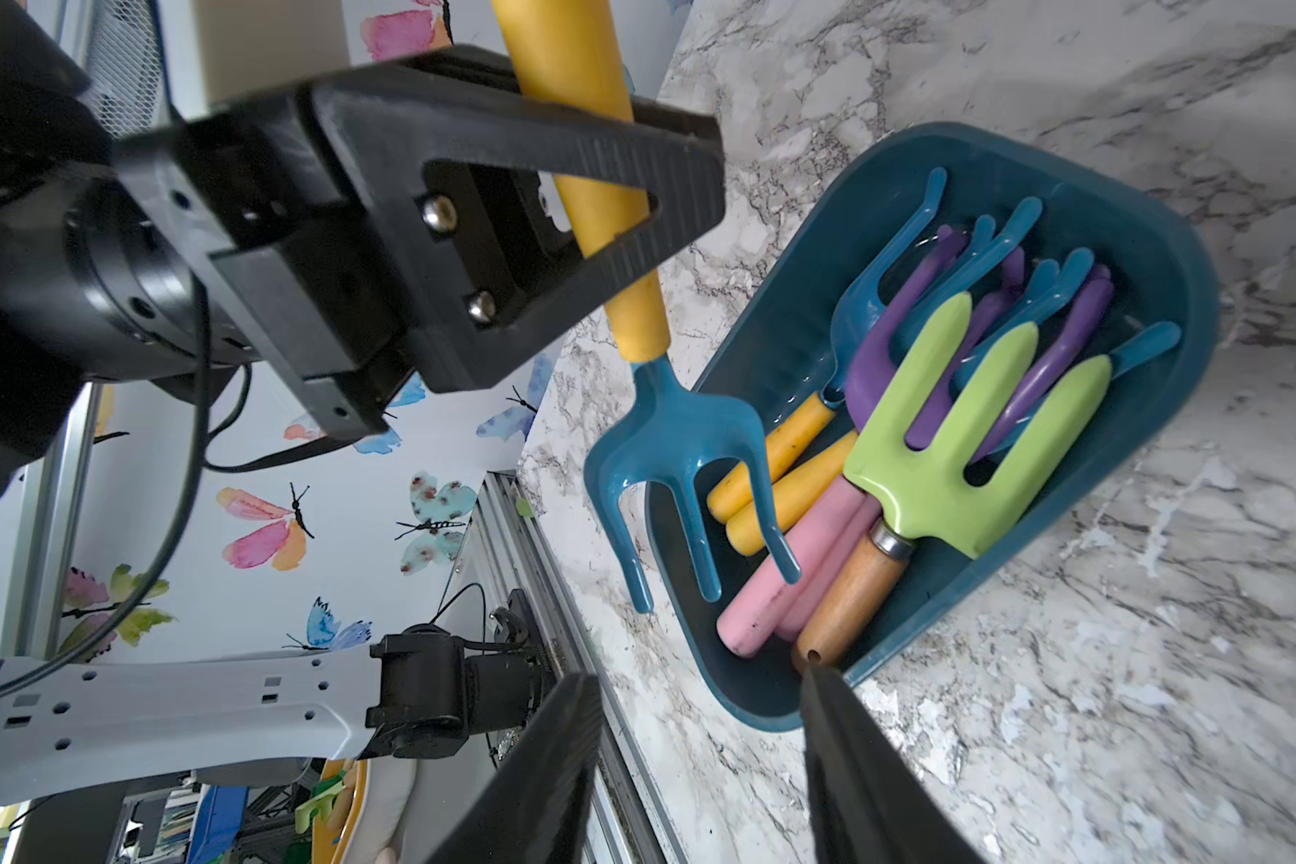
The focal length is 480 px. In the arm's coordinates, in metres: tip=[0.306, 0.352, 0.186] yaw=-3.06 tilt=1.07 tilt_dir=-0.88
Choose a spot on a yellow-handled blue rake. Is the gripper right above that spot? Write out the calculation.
Yellow-handled blue rake: at (677, 441)
Where the gripper would land: (985, 657)
Error right in the picture ≈ -0.030 m
Error up in the picture ≈ 0.065 m
Picture right, in the arm's axes = (cos(yaw), sin(yaw)) = (cos(-3.06), sin(-3.06)) = (-0.997, -0.082)
Picture up, in the arm's axes = (-sin(yaw), cos(yaw)) = (0.082, -0.997)
Move = error right * picture right + error up * picture up = -0.030 * (-0.997, -0.082) + 0.065 * (0.082, -0.997) = (0.035, -0.062) m
Target = tip + move = (0.306, 0.352) + (0.035, -0.062) = (0.341, 0.290) m
Length of the move = sqrt(0.035^2 + (-0.062)^2) = 0.071 m
Lined up (within 0.02 m)? 0.071 >= 0.02, so no
